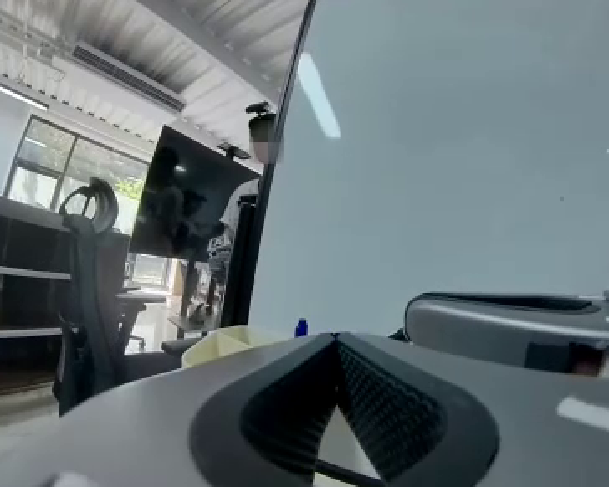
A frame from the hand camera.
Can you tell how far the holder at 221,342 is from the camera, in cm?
28.4 centimeters
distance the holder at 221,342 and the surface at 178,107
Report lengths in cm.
323.6 centimeters
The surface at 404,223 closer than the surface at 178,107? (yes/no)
yes
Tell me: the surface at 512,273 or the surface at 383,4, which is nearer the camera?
the surface at 512,273
